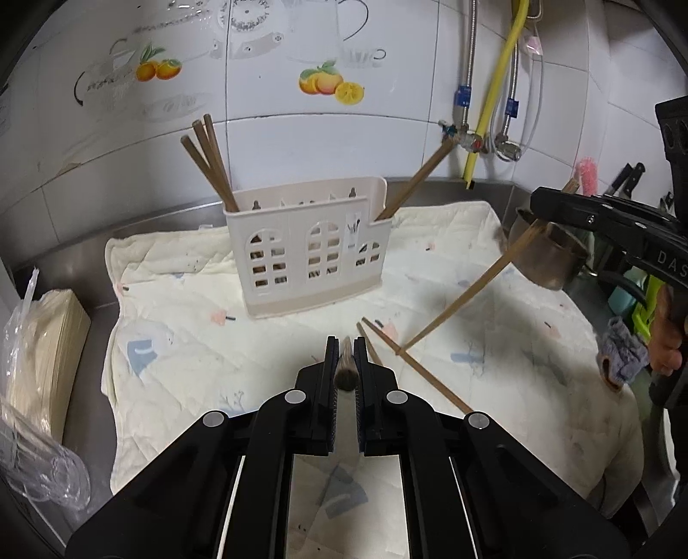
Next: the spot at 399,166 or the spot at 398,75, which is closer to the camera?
spot at 398,75
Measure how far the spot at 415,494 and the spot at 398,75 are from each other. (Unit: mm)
465
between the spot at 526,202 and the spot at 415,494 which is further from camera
spot at 526,202
